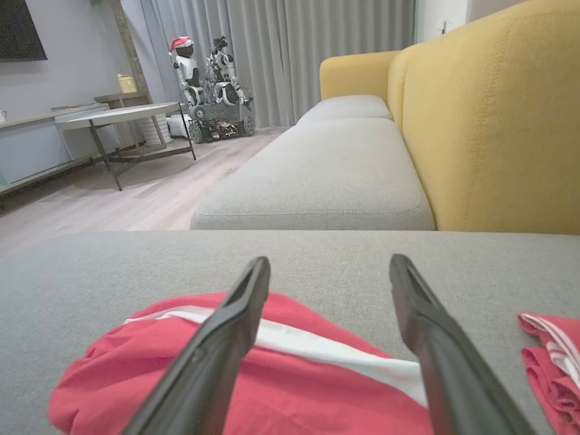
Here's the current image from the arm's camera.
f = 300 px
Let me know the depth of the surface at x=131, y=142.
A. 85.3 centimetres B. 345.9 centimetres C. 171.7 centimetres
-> B
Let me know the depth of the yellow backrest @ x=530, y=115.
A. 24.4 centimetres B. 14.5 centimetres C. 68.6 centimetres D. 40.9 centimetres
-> D
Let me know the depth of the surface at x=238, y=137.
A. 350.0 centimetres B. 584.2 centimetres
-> A
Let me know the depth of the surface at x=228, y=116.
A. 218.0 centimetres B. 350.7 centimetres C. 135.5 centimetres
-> B
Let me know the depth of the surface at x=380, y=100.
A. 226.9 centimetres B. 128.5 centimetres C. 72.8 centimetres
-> A
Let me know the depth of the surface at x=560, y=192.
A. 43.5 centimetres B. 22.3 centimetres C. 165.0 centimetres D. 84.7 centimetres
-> A
